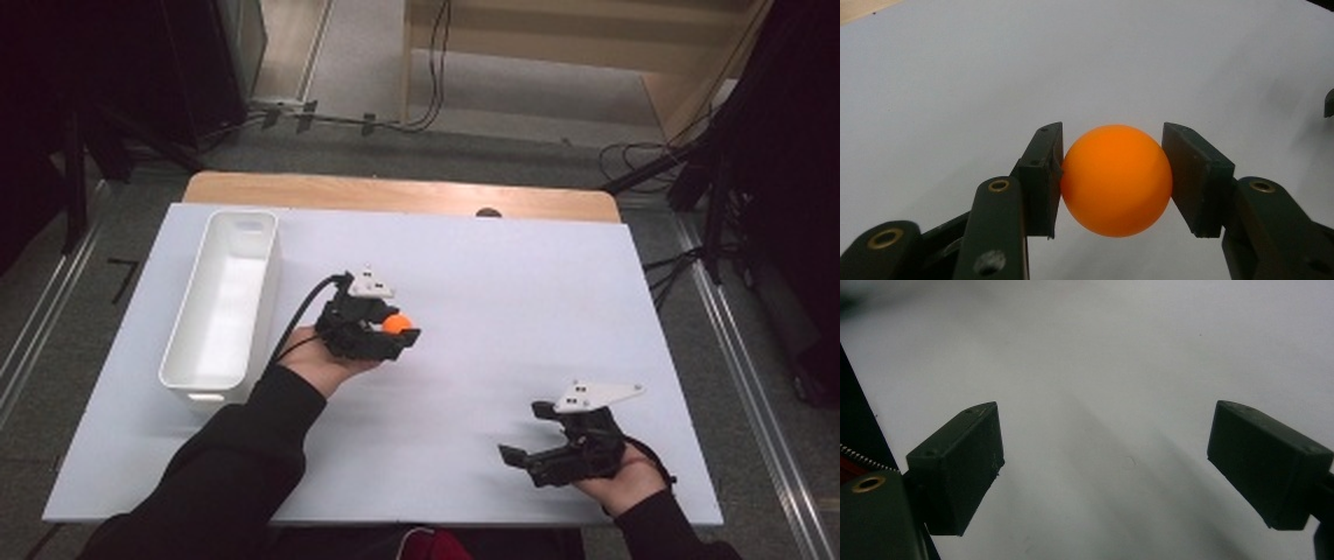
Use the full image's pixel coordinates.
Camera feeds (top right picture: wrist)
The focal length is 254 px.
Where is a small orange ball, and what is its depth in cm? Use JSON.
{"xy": [1115, 179], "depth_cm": 8.6}
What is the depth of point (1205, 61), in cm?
25.6
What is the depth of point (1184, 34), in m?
0.273
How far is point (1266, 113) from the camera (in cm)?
22.9
